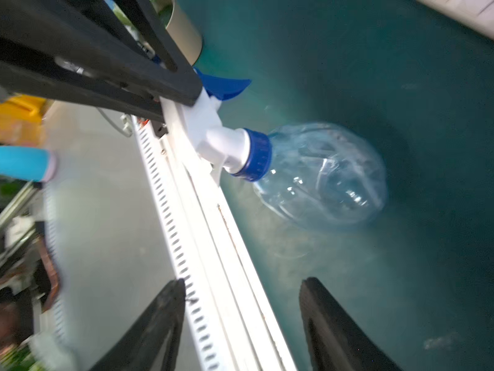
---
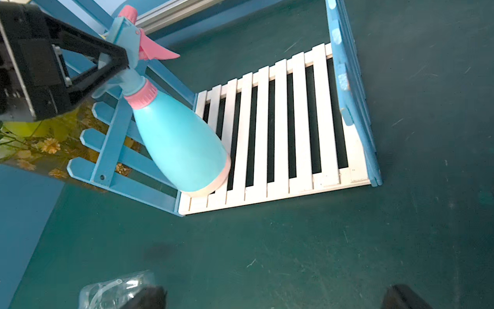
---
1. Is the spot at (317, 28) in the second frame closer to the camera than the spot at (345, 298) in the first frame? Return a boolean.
False
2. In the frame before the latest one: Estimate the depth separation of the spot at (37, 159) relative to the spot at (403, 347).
0.342 m
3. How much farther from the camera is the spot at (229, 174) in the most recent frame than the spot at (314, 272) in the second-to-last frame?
0.140 m
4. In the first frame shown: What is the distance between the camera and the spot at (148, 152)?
0.403 m
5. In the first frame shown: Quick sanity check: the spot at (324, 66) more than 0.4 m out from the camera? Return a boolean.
False
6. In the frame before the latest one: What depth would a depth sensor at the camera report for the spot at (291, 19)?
0.298 m
